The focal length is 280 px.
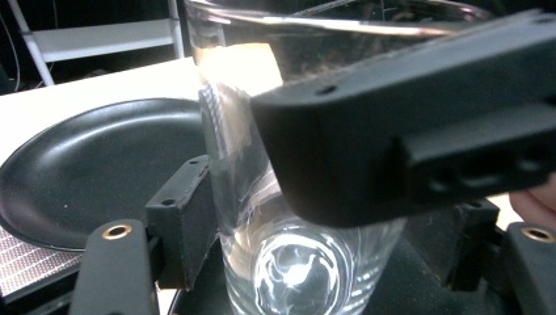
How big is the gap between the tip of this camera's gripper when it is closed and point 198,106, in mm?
253

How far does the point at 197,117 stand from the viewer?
329 millimetres

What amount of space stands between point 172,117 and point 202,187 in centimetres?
27.2

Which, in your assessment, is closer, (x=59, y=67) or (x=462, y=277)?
(x=462, y=277)

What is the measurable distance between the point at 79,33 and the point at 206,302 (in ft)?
5.81

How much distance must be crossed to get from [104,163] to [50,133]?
62 millimetres

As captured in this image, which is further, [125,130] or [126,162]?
[125,130]

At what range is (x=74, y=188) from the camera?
0.24 m

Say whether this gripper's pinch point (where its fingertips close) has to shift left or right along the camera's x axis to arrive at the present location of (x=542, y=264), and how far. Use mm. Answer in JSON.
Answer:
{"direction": "right", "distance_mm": 39}

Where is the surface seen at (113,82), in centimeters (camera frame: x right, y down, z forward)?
(-24.8, -11.4, 42.5)

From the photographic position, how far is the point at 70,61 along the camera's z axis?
1.71m

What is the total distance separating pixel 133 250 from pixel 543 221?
14.3 cm

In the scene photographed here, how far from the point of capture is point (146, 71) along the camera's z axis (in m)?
0.46

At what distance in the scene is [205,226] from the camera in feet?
0.27

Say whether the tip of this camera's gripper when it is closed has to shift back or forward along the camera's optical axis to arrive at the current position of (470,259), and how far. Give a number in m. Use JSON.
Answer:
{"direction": "back", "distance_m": 0.044}

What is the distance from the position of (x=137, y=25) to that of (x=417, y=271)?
6.150 ft

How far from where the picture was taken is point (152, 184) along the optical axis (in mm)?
252

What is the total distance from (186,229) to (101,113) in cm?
29.3

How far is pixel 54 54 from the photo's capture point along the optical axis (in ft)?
4.63

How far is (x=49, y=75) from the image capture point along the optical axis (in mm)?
1408

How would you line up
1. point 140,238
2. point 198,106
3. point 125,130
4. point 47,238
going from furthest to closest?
point 198,106 > point 125,130 > point 47,238 > point 140,238

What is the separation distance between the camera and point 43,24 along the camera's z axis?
145.9 cm

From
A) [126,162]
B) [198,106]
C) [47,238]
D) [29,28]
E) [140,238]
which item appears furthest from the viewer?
[29,28]

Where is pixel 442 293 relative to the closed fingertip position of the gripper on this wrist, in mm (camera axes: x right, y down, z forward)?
(100, 84, 77)

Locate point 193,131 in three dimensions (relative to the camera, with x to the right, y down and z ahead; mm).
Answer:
(-95, -29, 318)

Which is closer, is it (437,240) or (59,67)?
(437,240)

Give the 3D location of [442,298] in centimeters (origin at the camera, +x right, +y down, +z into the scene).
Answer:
(10.9, 9.3, 18.7)
